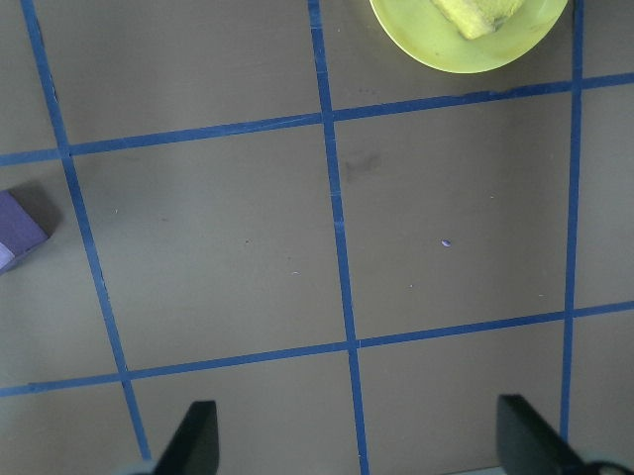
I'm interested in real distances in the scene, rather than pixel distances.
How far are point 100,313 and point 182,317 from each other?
0.271ft

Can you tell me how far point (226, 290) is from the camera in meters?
0.469

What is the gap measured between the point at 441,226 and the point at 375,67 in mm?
167

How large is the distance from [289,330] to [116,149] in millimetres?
246

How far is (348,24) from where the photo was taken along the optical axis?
408 millimetres

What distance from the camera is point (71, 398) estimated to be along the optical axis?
49.3 centimetres

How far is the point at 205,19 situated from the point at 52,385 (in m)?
0.406

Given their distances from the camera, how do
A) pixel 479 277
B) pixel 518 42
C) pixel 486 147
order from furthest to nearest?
pixel 479 277, pixel 486 147, pixel 518 42

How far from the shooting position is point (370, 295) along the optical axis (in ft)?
1.576

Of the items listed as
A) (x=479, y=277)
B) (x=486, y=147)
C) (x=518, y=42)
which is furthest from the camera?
(x=479, y=277)

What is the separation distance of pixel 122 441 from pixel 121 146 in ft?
1.076

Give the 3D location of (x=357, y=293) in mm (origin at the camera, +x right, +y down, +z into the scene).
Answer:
(38, 59, 479)

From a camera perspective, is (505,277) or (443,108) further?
(505,277)

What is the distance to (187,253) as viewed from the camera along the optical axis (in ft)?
1.497

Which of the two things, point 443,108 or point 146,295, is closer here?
point 443,108

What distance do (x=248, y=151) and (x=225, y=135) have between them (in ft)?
0.084

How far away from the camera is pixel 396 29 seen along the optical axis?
15.76 inches

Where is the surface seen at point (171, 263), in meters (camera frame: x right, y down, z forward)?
(-0.149, 0.027, 0.458)

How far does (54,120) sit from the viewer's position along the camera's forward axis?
1.360 feet

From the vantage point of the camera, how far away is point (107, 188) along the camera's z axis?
0.434 m

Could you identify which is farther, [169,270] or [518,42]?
[169,270]

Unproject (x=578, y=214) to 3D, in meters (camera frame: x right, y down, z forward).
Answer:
(0.264, -0.023, 0.470)

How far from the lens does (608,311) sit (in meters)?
0.503
